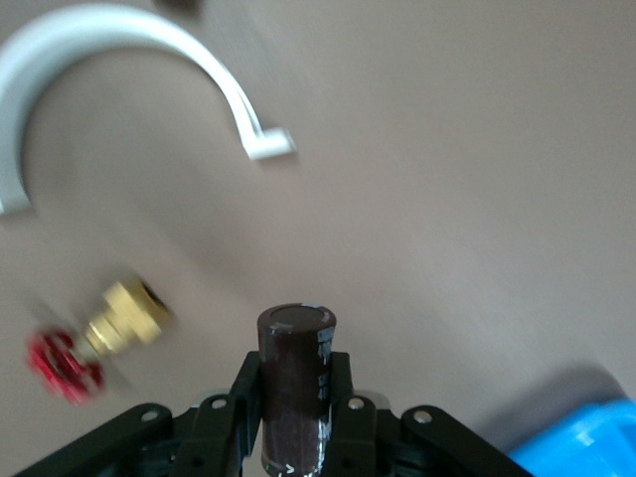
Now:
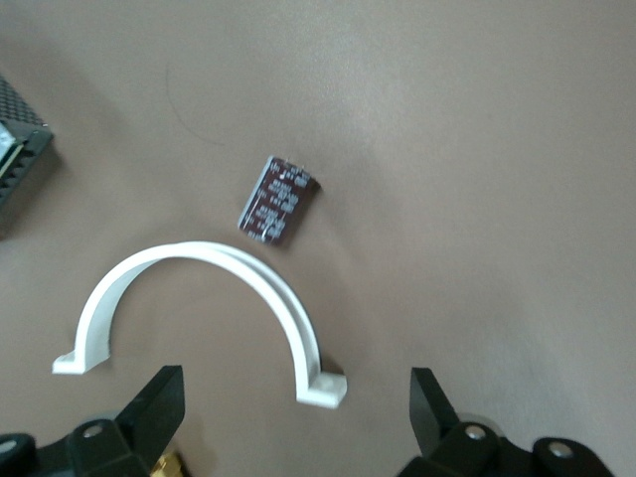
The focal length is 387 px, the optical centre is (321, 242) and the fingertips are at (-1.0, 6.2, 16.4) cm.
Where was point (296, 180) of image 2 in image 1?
out of view
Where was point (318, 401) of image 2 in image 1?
[270, 148]
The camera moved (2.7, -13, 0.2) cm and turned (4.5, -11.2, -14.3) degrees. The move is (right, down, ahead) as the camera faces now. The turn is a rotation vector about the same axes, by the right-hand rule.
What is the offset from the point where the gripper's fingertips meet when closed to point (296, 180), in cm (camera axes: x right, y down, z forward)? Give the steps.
In image 1: out of view, so can't triangulate
Depth ~ 21.3 cm
Right of the camera = (x - centre x) * depth / focal length = (296 - 321) * 21.3 / 387 = -1.4 cm
Down from the camera = (y - centre y) * depth / focal length = (180 - 242) * 21.3 / 387 = -3.4 cm
From the fingertips = (right, down, depth) - fingertips = (-1.4, -3.4, 21.3) - (-1.0, 6.2, 16.4) = (-0.4, -9.6, 4.9) cm
Would the fingertips close on that exact spot? no
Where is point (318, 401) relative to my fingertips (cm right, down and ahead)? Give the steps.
In image 1: (270, 148)
Lens distortion: small
Without the rotation = (270, 148) rotated by (-4.5, 11.2, 14.3) degrees = (366, 179)
Shift in y = 179 - 401 = -222 px
Pixels from centre = 179 - 242 = -63 px
Depth = (focal length * move down - pixels from centre * move ahead) / shift = (387 * (-13) - (-63) * 0.2) / (-222) = (-5031 - (-12.6)) / (-222) = -5018.4 / (-222) = 22.6 cm
Right of the camera = (x - centre x) * depth / focal length = (318 - 321) * 22.6 / 387 = -0.2 cm
Down from the camera = (y - centre y) * depth / focal length = (401 - 242) * 22.6 / 387 = 9.3 cm
From the fingertips = (right, down, depth) - fingertips = (-0.2, 9.3, 22.6) - (-1.0, 6.2, 16.4) = (0.8, 3.1, 6.2) cm
Would the fingertips close on that exact spot? no
